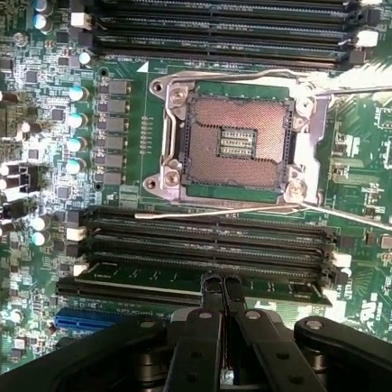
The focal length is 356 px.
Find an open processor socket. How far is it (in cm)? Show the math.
Pixel: (234, 144)
Endpoints: (285, 212), (300, 72)
Span in pixels = √((300 - 285)² + (212 - 72)²) = 141 px
True span ≈ 7.7 cm
Depth = focal length · true span / span in pixels = 356 · 7.7 / 141 = 19.4 cm
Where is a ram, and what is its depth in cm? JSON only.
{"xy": [143, 281], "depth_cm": 18.8}
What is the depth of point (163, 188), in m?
0.204
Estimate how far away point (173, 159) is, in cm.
20.3
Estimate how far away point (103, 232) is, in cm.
21.0
